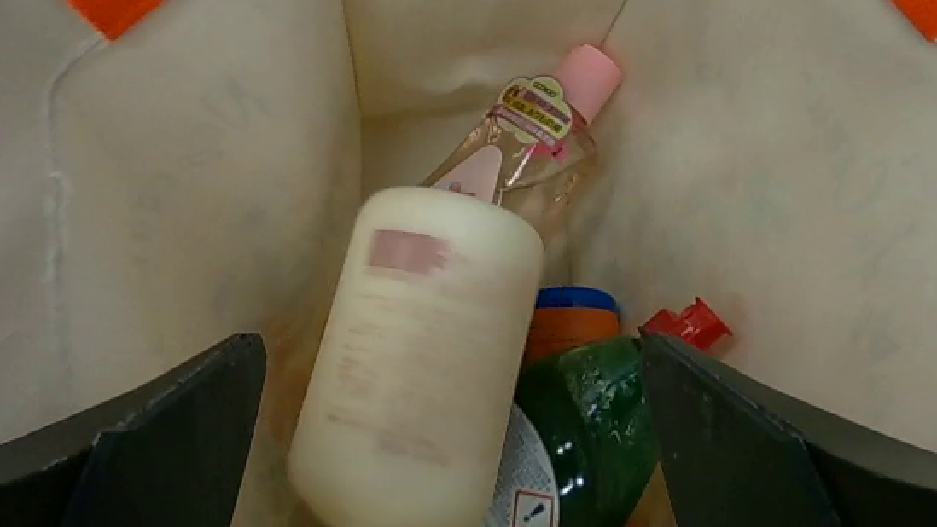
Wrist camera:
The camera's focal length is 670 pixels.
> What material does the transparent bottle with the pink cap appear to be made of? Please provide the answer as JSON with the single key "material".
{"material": "plastic"}
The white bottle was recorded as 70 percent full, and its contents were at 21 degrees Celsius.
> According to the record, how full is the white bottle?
70 percent full
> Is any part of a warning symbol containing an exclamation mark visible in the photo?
Yes, one is visible.
> Determine if the end effector, advanced 19 centimetres along its pointing direction, would still be short of the blue cap located at (574,316).
No
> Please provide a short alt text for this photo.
Several bottles lie inside a pale container, with dark gripper fingers at the lower left and right.
